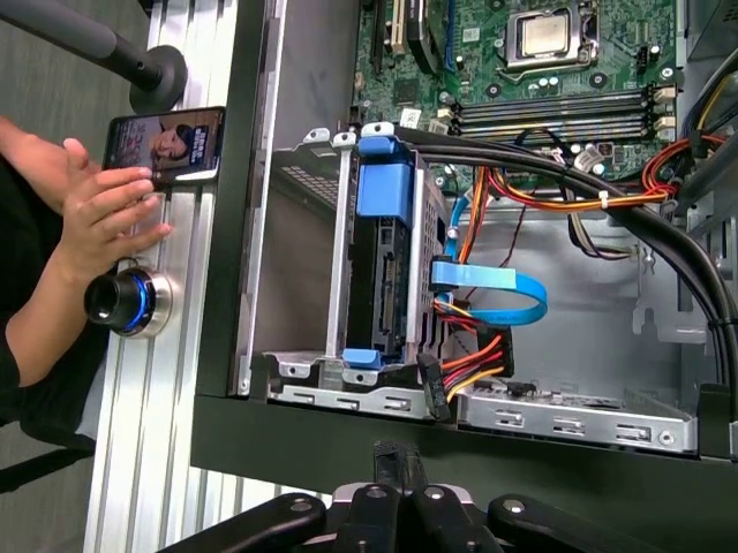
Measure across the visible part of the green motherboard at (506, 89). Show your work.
Actual size: about 24.3 cm
Opposite edges: (354, 89), (675, 89)
Size in pixels = 675 - 354 = 321 px
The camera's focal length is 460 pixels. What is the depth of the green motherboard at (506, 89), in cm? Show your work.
Depth = focal length * actual size / size in pixels = 460 * 24.3 / 321 = 34.8 cm
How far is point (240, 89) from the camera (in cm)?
24.5
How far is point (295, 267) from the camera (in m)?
0.320
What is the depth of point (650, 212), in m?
0.236
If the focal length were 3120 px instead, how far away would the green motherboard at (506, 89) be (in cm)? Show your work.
Depth = focal length * actual size / size in pixels = 3120 * 24.3 / 321 = 236.2 cm
